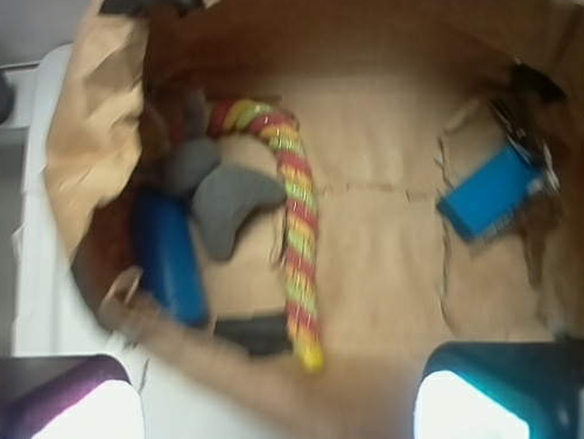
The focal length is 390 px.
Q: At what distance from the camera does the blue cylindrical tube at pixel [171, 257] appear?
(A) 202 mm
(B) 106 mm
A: A
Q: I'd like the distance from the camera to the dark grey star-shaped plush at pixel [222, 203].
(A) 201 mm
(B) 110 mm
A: A
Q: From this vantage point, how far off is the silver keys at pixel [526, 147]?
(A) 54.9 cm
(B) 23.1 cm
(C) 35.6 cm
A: B
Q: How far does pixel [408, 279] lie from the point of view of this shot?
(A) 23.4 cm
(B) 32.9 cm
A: A
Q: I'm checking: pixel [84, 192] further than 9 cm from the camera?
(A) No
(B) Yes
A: B
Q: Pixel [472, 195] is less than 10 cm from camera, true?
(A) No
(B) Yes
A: A
